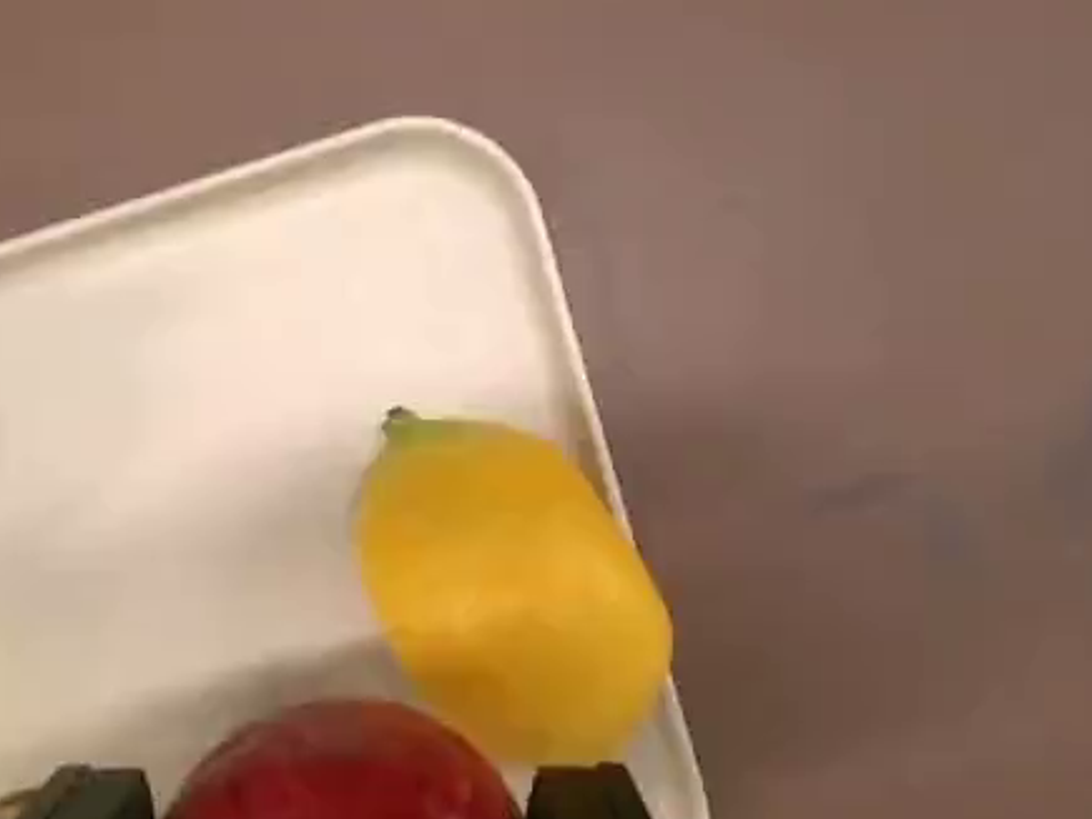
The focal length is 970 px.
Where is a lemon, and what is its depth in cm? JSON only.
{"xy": [520, 611], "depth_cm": 20.1}
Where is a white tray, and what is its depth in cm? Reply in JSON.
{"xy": [154, 380], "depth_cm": 25.9}
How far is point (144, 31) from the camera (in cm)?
25.4
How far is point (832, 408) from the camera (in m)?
0.26
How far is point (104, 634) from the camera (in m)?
0.26
